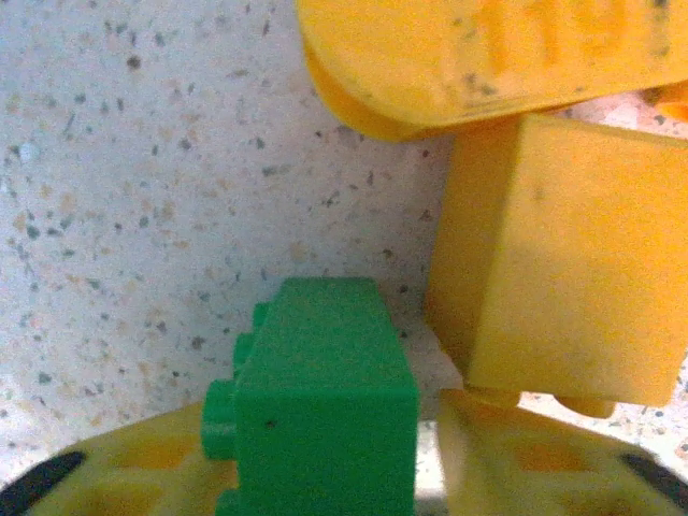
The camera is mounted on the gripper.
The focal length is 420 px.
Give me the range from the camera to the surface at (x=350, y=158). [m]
About 0.084 m from the camera.
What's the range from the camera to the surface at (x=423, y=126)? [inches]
Roughly 2.2 in from the viewpoint.
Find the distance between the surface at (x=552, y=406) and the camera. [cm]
Its depth is about 9.6 cm.
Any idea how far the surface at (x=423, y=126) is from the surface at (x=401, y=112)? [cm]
They're about 0.4 cm apart.
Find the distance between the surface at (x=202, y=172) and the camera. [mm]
83 mm, roughly.
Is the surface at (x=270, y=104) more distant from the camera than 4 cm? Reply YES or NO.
YES.
